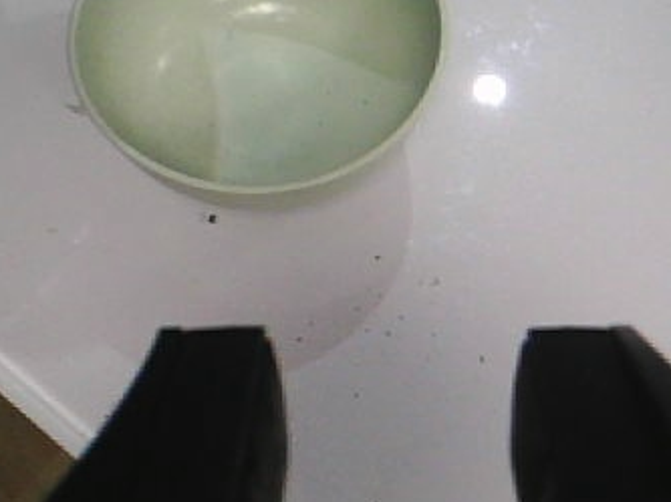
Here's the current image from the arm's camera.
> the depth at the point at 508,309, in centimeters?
The range from the camera to the point at 508,309 is 36.8 centimetres.
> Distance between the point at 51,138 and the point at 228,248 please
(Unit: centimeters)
The distance from the point at 51,138 to the point at 228,248 is 8.6 centimetres.
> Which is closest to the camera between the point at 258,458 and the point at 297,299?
The nearer to the camera, of the point at 258,458 and the point at 297,299, is the point at 258,458.
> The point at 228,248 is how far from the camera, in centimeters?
The estimated depth of the point at 228,248 from the camera is 37.6 centimetres.
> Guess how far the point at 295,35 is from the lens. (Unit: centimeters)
Relative to the camera, the point at 295,35 sits at a depth of 39.5 centimetres.
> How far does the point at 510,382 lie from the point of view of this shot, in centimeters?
The camera is separated from the point at 510,382 by 35.7 centimetres.
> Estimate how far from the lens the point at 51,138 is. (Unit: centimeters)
The distance between the lens and the point at 51,138 is 39.5 centimetres.
